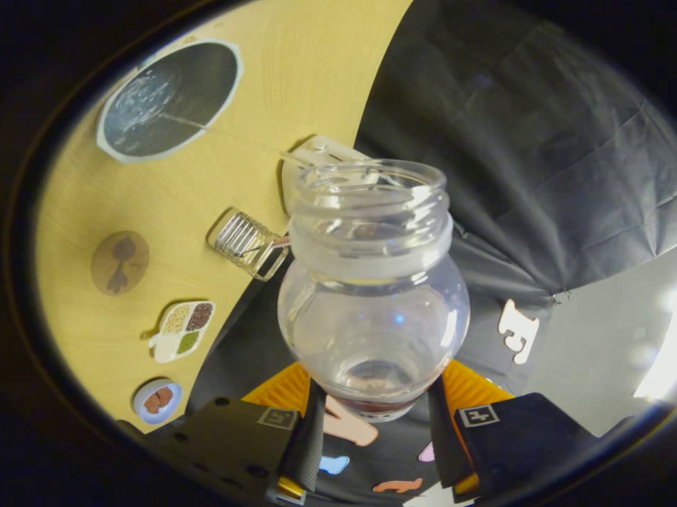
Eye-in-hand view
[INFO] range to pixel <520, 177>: 22.1 inches
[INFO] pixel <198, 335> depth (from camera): 13.9 inches
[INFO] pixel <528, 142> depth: 17.9 inches
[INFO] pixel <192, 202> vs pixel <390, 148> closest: pixel <192, 202>
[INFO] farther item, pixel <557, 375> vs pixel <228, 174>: pixel <557, 375>
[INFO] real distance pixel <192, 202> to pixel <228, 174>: 2.8 inches
